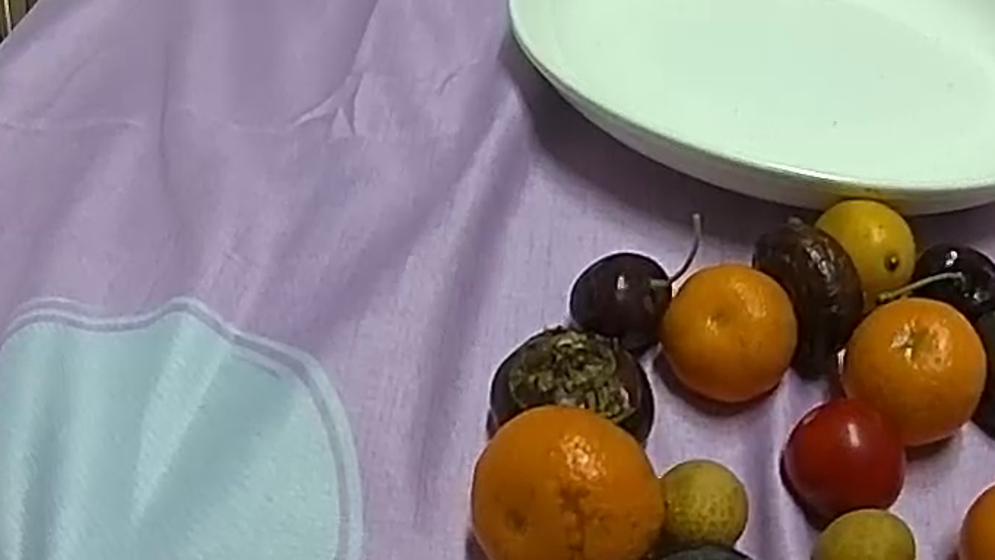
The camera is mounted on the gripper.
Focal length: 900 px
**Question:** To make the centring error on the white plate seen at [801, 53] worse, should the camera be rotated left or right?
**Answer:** Left.

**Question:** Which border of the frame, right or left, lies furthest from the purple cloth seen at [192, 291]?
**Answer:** Right.

